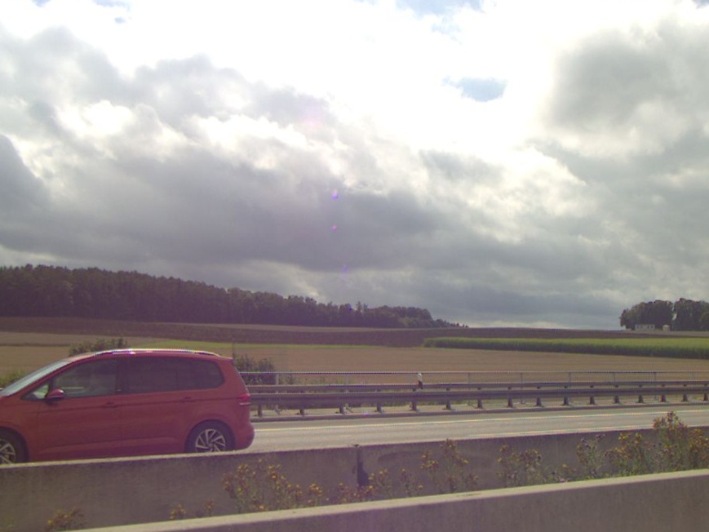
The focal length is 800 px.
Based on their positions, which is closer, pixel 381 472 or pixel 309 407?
pixel 381 472

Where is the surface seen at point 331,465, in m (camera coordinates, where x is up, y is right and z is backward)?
(-1.34, -0.16, -5.49)

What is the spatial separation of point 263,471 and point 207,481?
1.83 feet

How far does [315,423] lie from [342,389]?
2.34 feet

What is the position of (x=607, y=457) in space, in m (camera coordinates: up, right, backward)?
(-1.50, 2.05, -6.40)

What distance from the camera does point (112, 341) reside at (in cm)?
4759

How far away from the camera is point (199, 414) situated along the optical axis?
36.4ft

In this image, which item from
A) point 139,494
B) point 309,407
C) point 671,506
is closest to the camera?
point 671,506

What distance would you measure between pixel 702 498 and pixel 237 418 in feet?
26.6

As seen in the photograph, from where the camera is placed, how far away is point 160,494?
486cm

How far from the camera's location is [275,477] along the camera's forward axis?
4393mm

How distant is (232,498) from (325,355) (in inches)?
294

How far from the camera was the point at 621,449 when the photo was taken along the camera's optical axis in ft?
20.7

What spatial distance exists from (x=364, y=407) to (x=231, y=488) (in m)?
7.65

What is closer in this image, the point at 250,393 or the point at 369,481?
the point at 369,481

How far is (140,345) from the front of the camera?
49.5 m

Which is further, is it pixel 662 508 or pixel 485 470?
pixel 485 470

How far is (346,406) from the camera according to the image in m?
12.4

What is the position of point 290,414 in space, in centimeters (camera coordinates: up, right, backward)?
(-214, -95, -1183)

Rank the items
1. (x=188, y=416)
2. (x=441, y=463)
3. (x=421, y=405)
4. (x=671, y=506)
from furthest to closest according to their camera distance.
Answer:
(x=421, y=405)
(x=188, y=416)
(x=441, y=463)
(x=671, y=506)

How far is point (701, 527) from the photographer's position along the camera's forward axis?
4132mm

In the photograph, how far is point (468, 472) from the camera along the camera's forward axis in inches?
241

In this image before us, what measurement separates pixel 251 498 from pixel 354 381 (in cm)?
754
